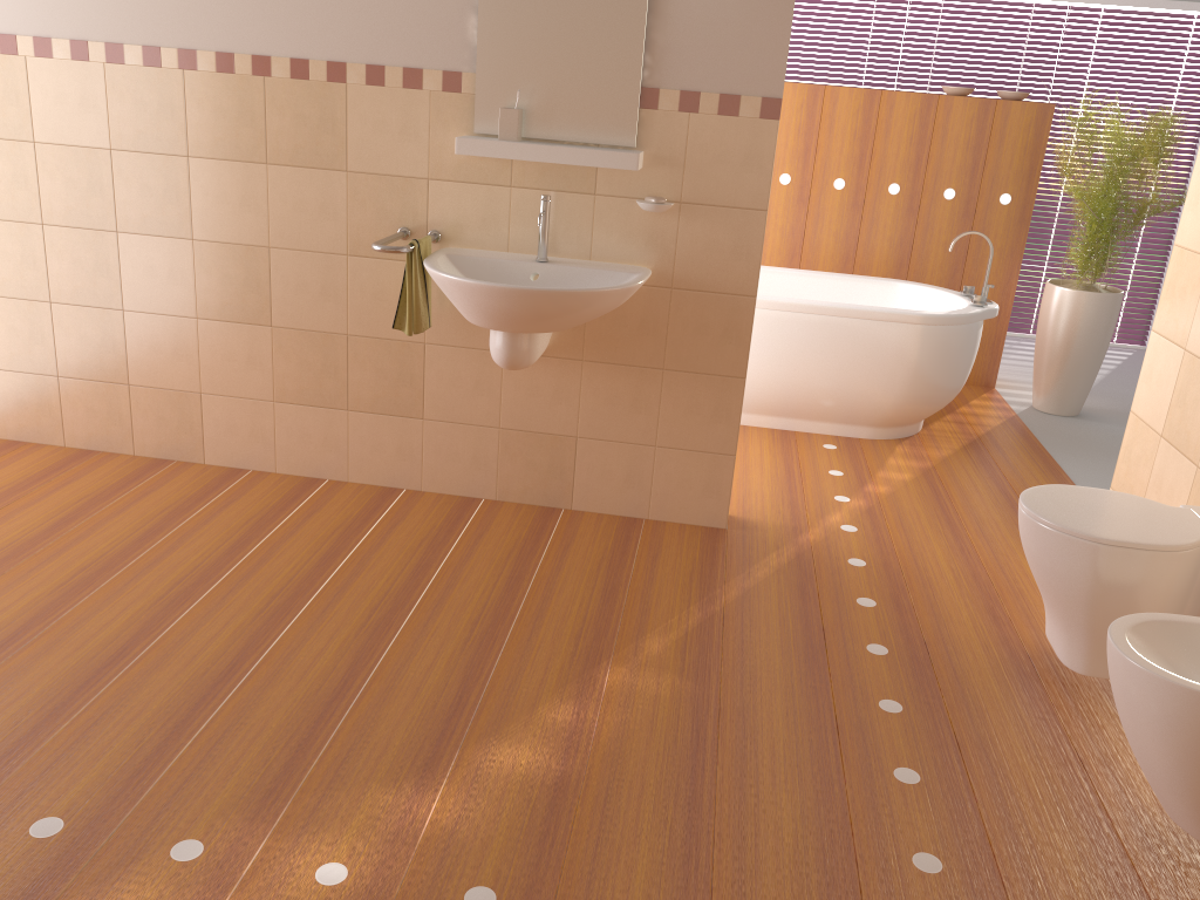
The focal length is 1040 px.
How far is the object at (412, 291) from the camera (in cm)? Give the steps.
Edges: (428, 235), (409, 336)
Actual size ≈ 31.9 cm
Size in pixels = √((428 − 409)² + (336 − 235)²) = 103 px
Distance from the camera = focal length × actual size / size in pixels = 1040 × 31.9 / 103 = 322.1 cm
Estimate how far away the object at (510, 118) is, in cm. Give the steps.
Edges: (517, 90), (514, 141)
Actual size ≈ 15.5 cm
Size in pixels = √((517 − 514)² + (141 − 90)²) = 51 px
Distance from the camera = focal length × actual size / size in pixels = 1040 × 15.5 / 51 = 316.1 cm
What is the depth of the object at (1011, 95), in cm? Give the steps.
Edges: (997, 93), (1028, 95)
Actual size ≈ 16.1 cm
Size in pixels = √((1028 − 997)² + (95 − 93)²) = 31 px
Distance from the camera = focal length × actual size / size in pixels = 1040 × 16.1 / 31 = 540.1 cm
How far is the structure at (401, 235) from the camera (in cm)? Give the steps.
Edges: (372, 248), (441, 233)
Actual size ≈ 21.6 cm
Size in pixels = √((441 − 372)² + (248 − 233)²) = 71 px
Distance from the camera = focal length × actual size / size in pixels = 1040 × 21.6 / 71 = 316.4 cm
